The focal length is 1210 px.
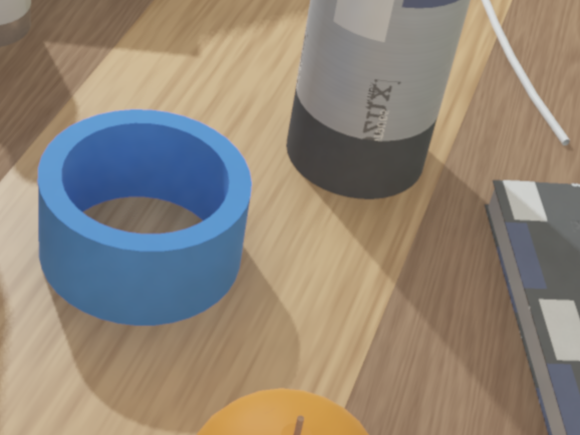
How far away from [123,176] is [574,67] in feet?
1.00

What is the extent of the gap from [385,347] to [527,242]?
95 mm

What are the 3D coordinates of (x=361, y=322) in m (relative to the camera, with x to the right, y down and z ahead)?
(0.034, 0.049, 0.570)

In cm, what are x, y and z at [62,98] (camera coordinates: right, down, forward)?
(-12.4, -6.5, 66.1)

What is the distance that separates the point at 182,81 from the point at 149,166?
102mm

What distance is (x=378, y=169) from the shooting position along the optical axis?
0.62 m

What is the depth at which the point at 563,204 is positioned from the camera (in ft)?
2.05

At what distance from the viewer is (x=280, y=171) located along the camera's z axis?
2.101ft

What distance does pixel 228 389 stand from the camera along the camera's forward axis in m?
0.53

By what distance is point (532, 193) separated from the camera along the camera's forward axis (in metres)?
0.63

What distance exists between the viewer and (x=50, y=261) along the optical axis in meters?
0.55

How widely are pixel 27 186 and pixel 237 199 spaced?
0.400 ft

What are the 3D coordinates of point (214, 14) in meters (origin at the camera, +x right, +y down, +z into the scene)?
(-0.046, -0.124, 0.738)

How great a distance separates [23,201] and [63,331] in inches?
3.42

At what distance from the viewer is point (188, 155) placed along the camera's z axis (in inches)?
23.12

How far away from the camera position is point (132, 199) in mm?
609

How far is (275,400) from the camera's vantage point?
17.42 inches
